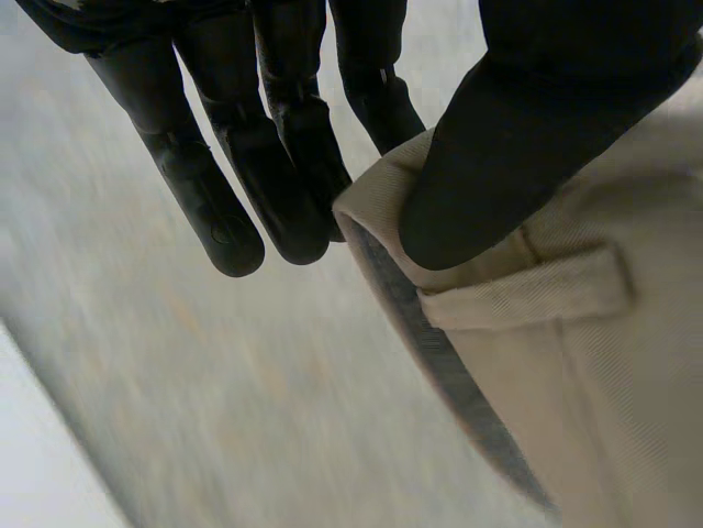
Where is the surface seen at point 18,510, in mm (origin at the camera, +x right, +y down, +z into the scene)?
(-453, 329, 581)

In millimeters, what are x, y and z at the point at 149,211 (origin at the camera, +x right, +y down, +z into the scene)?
(-320, -88, 678)

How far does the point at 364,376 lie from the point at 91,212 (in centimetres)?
50.6

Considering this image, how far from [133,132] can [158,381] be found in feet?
1.351

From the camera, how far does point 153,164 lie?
0.698 m

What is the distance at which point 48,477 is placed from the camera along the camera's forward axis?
0.587 meters

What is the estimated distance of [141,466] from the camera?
1.934 feet

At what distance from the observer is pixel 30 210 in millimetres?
703

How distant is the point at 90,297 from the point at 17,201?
227 mm

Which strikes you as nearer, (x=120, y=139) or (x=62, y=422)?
(x=62, y=422)

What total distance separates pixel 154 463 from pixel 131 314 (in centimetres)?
21.5

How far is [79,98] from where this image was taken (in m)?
0.745

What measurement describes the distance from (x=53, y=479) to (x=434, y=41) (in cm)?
85.9

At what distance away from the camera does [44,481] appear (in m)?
0.587

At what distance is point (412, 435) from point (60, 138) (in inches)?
29.33

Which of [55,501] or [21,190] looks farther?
[21,190]

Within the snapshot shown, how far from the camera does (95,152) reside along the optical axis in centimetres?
71.5

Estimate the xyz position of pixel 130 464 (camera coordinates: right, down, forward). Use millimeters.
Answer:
(-308, 272, 591)

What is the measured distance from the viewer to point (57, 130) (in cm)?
73.5

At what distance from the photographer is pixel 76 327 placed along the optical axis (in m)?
0.646

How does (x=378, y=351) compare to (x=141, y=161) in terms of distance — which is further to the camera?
(x=141, y=161)
